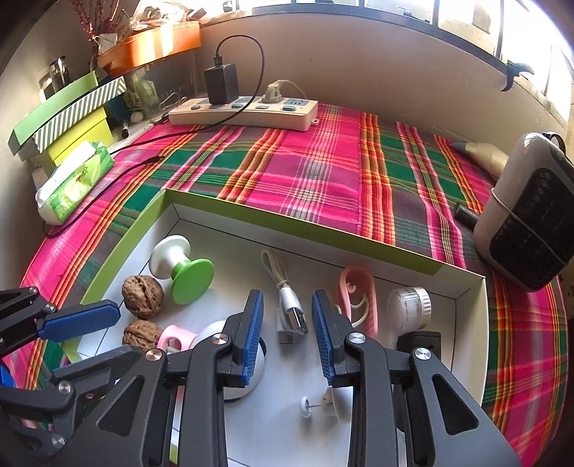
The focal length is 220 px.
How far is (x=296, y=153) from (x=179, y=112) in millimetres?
238

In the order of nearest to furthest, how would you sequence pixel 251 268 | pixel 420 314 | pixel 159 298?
pixel 420 314 < pixel 159 298 < pixel 251 268

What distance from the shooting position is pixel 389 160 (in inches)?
9.28

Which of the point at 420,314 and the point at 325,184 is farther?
the point at 325,184

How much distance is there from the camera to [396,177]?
0.704 ft

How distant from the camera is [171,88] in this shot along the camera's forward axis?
1.235 feet

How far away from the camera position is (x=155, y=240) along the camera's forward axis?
153 millimetres

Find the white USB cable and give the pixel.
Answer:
(290, 308)

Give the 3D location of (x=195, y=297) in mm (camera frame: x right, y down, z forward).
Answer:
(-57, 36, 128)

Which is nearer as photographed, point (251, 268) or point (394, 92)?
point (251, 268)

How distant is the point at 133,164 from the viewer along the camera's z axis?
24.4 centimetres

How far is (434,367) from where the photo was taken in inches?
2.14

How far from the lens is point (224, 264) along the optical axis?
14.9cm

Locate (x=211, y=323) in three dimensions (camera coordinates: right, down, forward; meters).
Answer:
(-0.046, 0.051, 0.124)

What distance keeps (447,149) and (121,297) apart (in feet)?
1.534

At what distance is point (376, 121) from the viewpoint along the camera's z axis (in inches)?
12.22

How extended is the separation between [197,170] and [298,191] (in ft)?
0.385

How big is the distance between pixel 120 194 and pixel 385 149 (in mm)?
338
